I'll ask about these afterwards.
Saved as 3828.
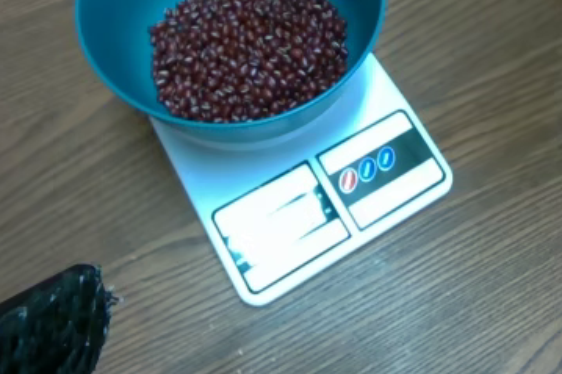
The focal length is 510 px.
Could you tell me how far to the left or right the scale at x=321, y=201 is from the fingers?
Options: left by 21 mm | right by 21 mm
left by 21 mm

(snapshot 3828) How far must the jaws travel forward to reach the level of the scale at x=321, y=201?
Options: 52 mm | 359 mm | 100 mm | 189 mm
189 mm

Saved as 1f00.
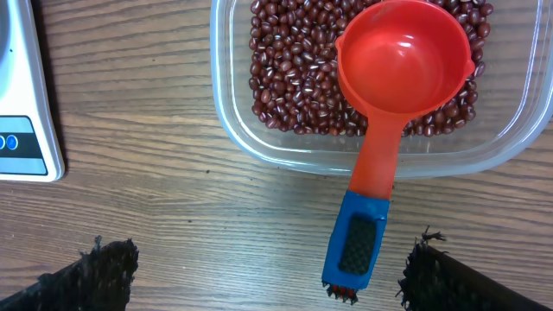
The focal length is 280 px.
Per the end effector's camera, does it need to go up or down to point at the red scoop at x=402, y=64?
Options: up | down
up

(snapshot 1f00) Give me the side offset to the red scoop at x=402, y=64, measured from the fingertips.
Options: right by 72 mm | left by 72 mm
right by 72 mm

